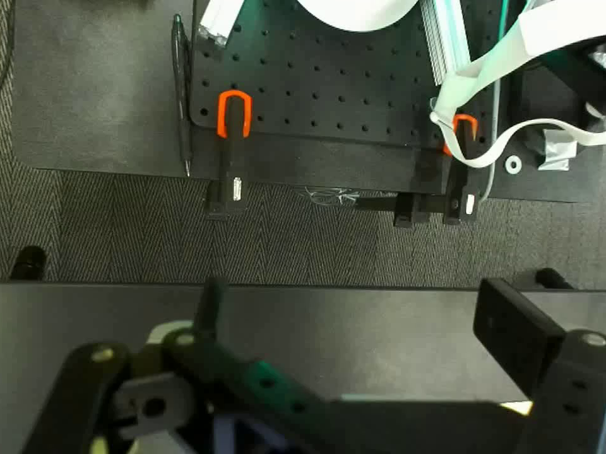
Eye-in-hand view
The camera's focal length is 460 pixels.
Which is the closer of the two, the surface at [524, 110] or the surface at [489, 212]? the surface at [524, 110]
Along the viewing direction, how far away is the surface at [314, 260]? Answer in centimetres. 125.3 cm
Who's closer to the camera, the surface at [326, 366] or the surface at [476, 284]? the surface at [326, 366]
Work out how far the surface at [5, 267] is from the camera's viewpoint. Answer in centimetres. 103.4 cm
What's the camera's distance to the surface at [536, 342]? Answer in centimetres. 13.2 cm
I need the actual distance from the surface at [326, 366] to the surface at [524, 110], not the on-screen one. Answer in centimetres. 33.1 cm
